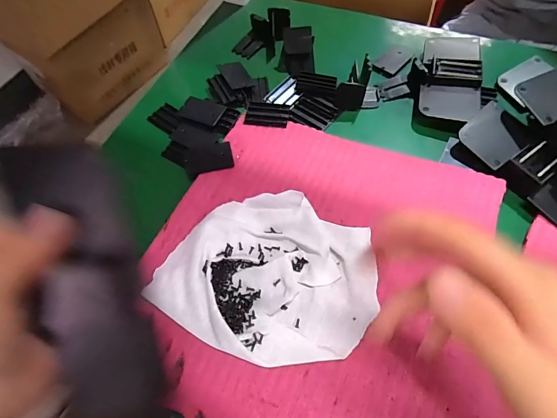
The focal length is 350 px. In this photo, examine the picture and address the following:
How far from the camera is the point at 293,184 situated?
0.394m

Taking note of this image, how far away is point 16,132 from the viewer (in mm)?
1314

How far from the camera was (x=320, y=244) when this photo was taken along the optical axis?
34.1 cm

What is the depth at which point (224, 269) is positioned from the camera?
33.8 centimetres

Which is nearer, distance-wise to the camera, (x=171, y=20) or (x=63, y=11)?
(x=63, y=11)

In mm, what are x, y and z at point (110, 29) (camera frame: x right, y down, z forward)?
(-577, -617, 1202)

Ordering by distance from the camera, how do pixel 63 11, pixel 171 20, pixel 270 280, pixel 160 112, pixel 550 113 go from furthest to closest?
1. pixel 171 20
2. pixel 63 11
3. pixel 160 112
4. pixel 550 113
5. pixel 270 280

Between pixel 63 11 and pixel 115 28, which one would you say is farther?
pixel 115 28

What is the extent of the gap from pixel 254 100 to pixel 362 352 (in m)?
0.324

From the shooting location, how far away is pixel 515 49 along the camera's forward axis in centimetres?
52.6

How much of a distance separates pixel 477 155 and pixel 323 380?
11.34 inches

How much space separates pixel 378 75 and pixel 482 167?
0.186 m

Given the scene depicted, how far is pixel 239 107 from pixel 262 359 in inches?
11.97

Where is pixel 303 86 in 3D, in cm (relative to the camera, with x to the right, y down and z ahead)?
(3.3, -16.3, 46.7)

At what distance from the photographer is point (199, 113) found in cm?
43.9

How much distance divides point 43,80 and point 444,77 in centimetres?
149.8

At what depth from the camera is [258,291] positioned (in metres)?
0.328

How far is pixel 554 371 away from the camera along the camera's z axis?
13.1cm

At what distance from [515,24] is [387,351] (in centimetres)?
78.2

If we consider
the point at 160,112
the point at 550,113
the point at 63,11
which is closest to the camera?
the point at 550,113

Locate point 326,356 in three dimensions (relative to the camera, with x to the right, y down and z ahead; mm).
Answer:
(41, 126, 299)

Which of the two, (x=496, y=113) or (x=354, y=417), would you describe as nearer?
(x=354, y=417)

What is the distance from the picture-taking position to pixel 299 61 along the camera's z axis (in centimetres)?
49.0
